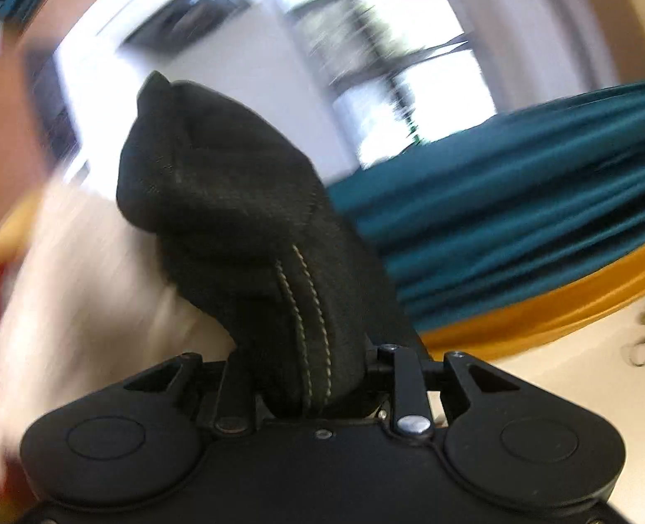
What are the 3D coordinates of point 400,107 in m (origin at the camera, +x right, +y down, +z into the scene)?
(0.521, -1.033, 1.845)

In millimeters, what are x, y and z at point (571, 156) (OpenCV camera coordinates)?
(559, -237, 500)

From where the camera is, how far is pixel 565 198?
21.64 inches

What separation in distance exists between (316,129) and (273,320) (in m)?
2.157

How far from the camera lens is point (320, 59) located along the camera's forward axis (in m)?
1.769

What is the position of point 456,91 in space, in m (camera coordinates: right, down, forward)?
(0.893, -1.147, 1.714)

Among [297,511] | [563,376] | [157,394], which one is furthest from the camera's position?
[563,376]

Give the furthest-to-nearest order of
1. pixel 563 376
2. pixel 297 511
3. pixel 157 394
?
pixel 563 376 > pixel 157 394 > pixel 297 511

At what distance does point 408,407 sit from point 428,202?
0.577m

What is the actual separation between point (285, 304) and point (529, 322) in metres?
0.975

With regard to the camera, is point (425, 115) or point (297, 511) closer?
point (297, 511)

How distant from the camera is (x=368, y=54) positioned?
5.634ft

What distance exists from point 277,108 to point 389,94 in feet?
2.542

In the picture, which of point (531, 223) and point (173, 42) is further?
point (173, 42)

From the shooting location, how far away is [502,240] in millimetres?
615

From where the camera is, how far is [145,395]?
0.206ft

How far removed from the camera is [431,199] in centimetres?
58.5

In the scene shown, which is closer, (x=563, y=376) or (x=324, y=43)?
(x=563, y=376)

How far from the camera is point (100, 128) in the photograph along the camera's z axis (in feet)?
3.975

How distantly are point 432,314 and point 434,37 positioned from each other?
1.920 metres

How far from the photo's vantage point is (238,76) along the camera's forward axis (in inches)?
73.09

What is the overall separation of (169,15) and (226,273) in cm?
201.8

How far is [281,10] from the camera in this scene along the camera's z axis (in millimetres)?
1588
